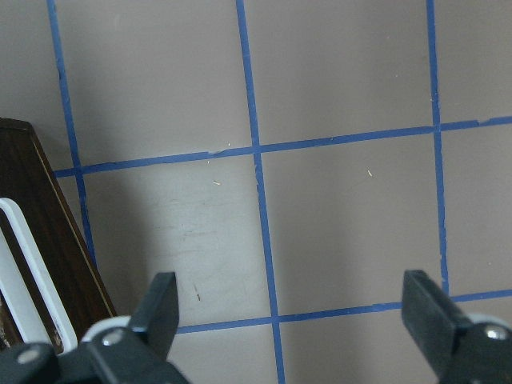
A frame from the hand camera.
1. In the image from the wrist camera, what shift lines the gripper up on the white handle?
Left: 23.2 cm, down: 9.3 cm
2. Along the approach direction, how far must the gripper still advance to reach the white handle?
15.2 cm
